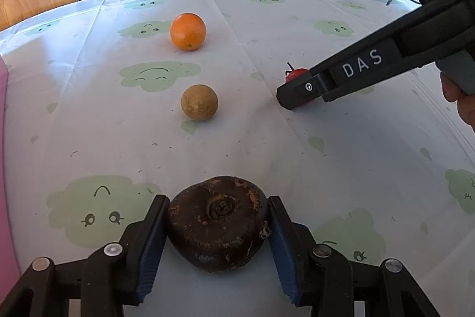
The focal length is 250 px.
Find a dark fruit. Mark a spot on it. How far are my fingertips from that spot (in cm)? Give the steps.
Where the fingertips would meet: pixel (215, 201), depth: about 13.1 cm
Dark fruit: pixel (217, 224), depth: about 9.7 cm
Ahead = object depth - fingertip depth = 9.7 - 13.1 = -3.4 cm
Right of the fingertips: about 0.1 cm
Down from the fingertips: about 0.1 cm
Total distance = sqrt(ahead^2 + right^2 + down^2) = sqrt((-3.4)^2 + 0.1^2 + 0.1^2) = 3.4 cm
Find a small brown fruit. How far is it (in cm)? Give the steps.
Pixel: (198, 103)
Opposite edges: (180, 102), (218, 102)
Size in the image = 218 - 180 = 38 px
Physical size: about 2.4 cm
Depth = focal length * physical size / size in the image = 250 * 2.4 / 38 = 15.8 cm
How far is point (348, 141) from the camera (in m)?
0.158
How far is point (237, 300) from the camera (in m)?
0.094
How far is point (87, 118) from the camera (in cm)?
16.8
